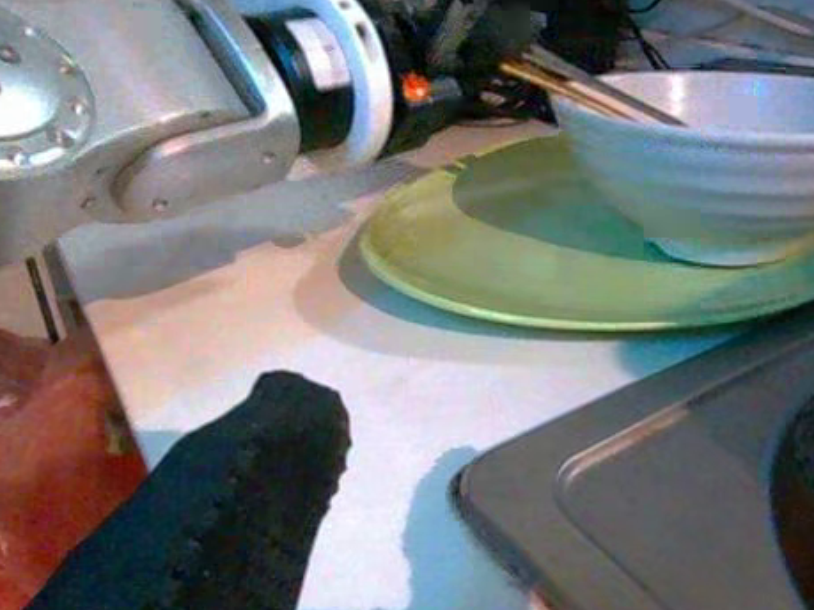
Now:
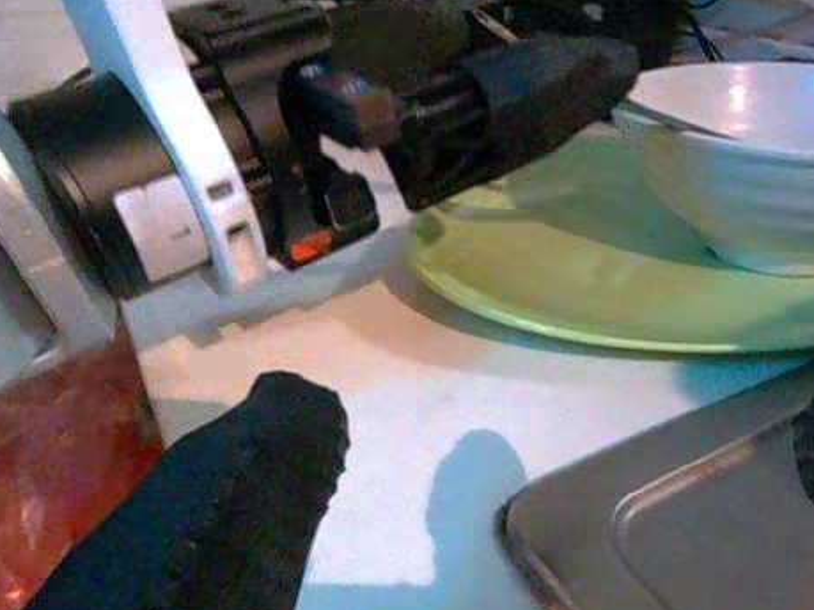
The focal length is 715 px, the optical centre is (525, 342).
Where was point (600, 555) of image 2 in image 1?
[546, 512]
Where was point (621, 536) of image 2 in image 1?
[565, 495]
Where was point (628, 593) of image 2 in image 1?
[572, 543]
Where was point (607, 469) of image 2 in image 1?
[552, 436]
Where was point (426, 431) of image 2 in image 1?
[382, 413]
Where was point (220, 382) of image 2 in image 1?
[182, 377]
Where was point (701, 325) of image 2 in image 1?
[640, 305]
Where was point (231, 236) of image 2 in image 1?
moved
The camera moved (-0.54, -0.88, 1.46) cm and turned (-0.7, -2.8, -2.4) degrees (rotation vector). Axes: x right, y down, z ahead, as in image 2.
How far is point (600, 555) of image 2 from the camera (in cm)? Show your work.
In image 1: (546, 512)
Lens distortion: small
Without the rotation = (546, 512) rotated by (0.7, 2.8, 2.4) degrees = (574, 505)
Disparity in y = 505 - 555 = -50 px
Pixels from centre = 505 - 342 = 163 px
Depth = (focal length · move down - pixels from centre · move ahead) / disparity = (715 · (-0.88) - 163 · 1.46) / (-50) = (-629.2 - 237.98) / (-50) = -867.18 / (-50) = 17.3 cm
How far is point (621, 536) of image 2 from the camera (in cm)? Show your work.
In image 1: (565, 495)
Lens distortion: small
Without the rotation = (565, 495) rotated by (0.7, 2.8, 2.4) degrees = (594, 489)
Disparity in y = 489 - 536 = -47 px
Pixels from centre = 489 - 342 = 147 px
Depth = (focal length · move down - pixels from centre · move ahead) / disparity = (715 · (-0.88) - 147 · 1.46) / (-47) = (-629.2 - 214.62) / (-47) = -843.82 / (-47) = 18.0 cm
